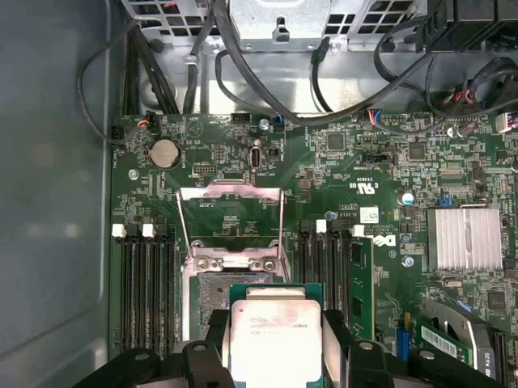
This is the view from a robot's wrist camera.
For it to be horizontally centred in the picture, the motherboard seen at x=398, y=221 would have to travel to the left.
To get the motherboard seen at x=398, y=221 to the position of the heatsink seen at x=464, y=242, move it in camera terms 0.04 meters to the right, 0.01 meters down and 0.01 meters back.
